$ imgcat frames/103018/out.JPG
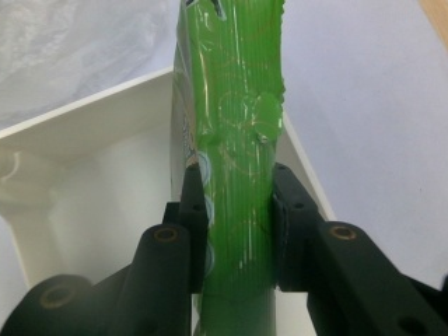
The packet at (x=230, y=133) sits 8.3 cm from the camera.
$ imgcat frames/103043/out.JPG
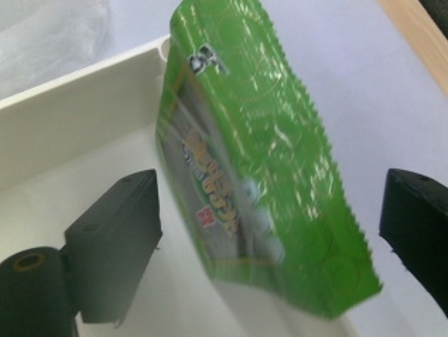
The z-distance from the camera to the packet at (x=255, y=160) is 10.1 cm.
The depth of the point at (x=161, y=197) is 22.6 cm.
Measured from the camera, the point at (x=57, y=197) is 22.3 cm away.
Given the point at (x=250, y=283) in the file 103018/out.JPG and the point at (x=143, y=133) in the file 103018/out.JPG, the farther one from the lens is the point at (x=143, y=133) in the file 103018/out.JPG.
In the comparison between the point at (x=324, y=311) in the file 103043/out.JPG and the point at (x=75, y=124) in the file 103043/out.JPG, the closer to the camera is the point at (x=324, y=311) in the file 103043/out.JPG.
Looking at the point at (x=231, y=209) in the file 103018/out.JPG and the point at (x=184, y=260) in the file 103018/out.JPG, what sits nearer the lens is the point at (x=184, y=260) in the file 103018/out.JPG.
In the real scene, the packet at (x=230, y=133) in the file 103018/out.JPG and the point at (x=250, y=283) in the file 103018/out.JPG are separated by 4.2 cm, point to point.
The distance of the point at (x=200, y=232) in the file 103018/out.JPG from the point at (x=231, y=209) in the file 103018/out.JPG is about 1.1 cm.
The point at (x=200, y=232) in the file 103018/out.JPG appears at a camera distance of 7.9 cm.
